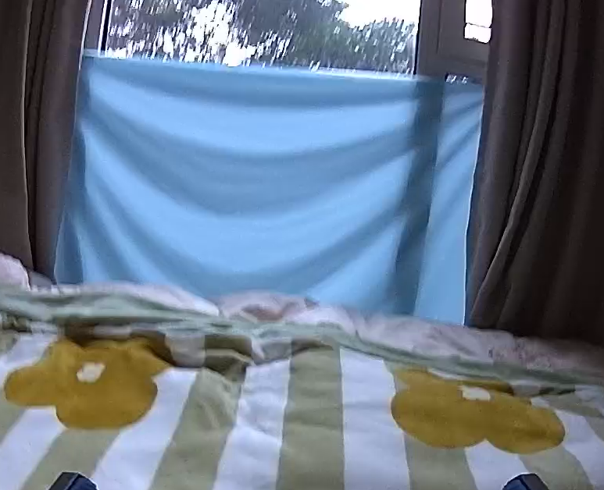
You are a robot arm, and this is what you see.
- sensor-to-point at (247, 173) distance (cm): 120.6
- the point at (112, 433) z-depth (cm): 52.5
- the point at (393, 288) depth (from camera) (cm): 124.3
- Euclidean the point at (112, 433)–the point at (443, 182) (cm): 98.0
